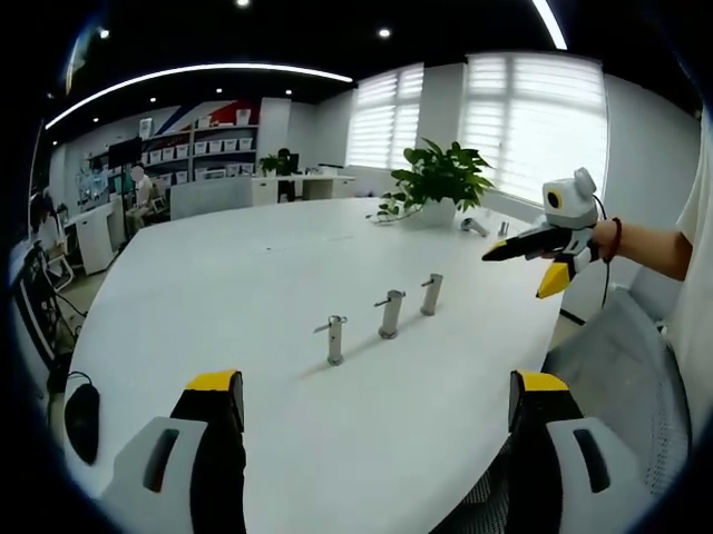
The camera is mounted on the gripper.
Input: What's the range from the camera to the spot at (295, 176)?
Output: approximately 3.07 metres
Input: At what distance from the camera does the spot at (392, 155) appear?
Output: approximately 3.32 metres
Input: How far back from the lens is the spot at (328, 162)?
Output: approximately 4.63 metres
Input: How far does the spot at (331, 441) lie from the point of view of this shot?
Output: approximately 0.17 metres
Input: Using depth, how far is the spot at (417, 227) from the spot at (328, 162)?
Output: approximately 4.47 metres
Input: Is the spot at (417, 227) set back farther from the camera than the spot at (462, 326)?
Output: yep
